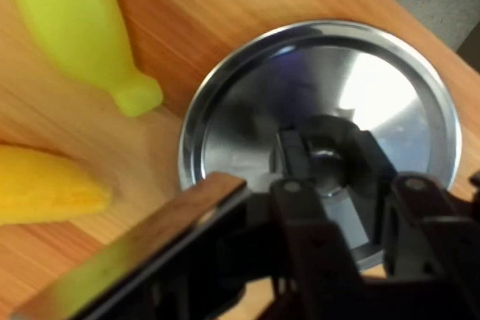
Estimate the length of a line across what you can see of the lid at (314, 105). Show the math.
Actual span: about 9.1 cm
Opposite edges: (189, 107), (452, 103)
Span in pixels = sqrt((452 - 189)^2 + (107 - 103)^2) = 263 px
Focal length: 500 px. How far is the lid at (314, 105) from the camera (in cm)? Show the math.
Depth = focal length * actual span / span in pixels = 500 * 9.1 / 263 = 17.3 cm
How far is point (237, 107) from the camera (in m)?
0.177
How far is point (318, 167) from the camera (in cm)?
16.4
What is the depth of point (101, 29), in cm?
15.3
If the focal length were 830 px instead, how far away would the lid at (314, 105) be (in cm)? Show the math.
Depth = focal length * actual span / span in pixels = 830 * 9.1 / 263 = 28.7 cm
